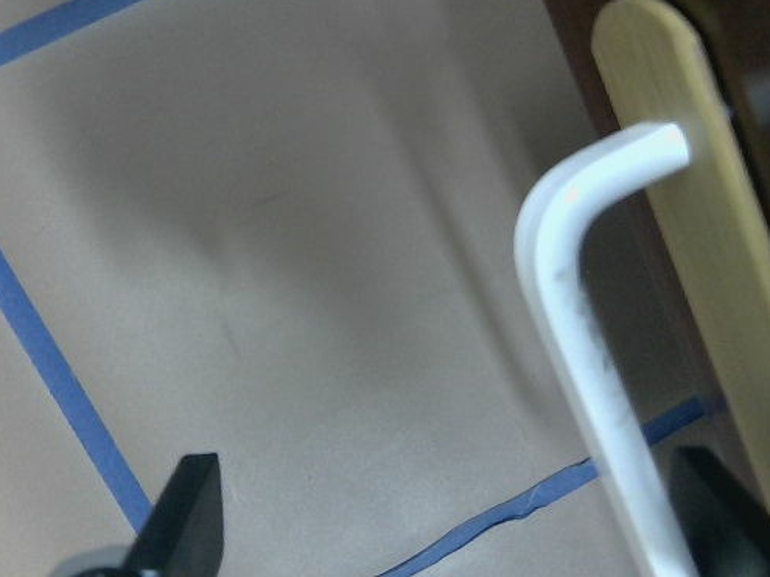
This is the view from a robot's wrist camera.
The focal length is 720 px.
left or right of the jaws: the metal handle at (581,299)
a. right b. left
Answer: a
